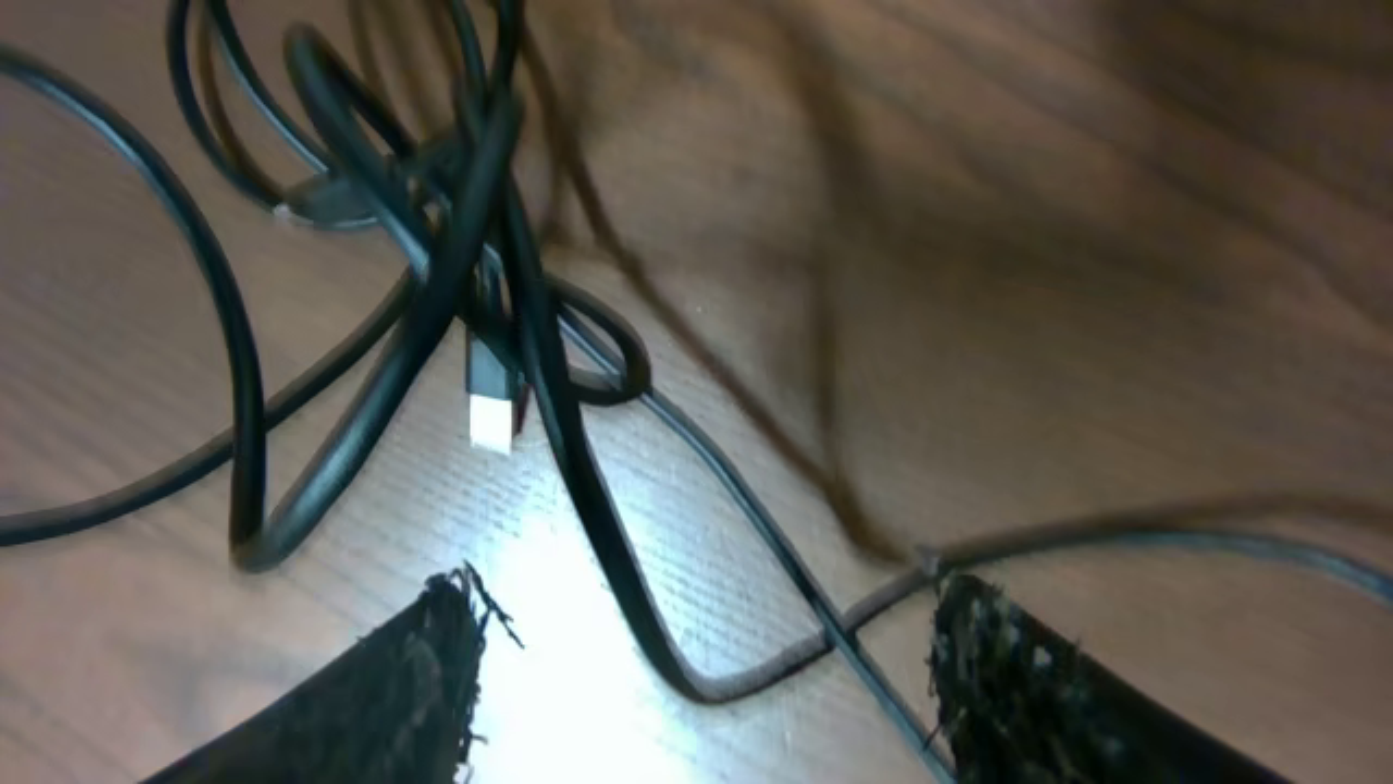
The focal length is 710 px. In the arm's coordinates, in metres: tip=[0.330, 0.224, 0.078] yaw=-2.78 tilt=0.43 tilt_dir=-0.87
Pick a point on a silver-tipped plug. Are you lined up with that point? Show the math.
Silver-tipped plug: pixel (497, 414)
Spot straight below the gripper: (742, 515)
Error right in the image ≈ -0.065 m
Error up in the image ≈ 0.026 m
Image right, in the arm's axes = (cos(yaw), sin(yaw)) = (cos(-2.78), sin(-2.78)) = (-0.935, -0.354)
Image up, in the arm's axes = (-sin(yaw), cos(yaw)) = (0.354, -0.935)
Move = error right · image right + error up · image up = -0.065 · (-0.935, -0.354) + 0.026 · (0.354, -0.935) = (0.070, -0.001) m
Target = tip + move = (0.330, 0.224) + (0.070, -0.001) = (0.400, 0.223) m
Distance to move = √(0.070² + (-0.001)²) = 0.070 m
Lined up (within 0.02 m)? 0.070 ≥ 0.02, so no
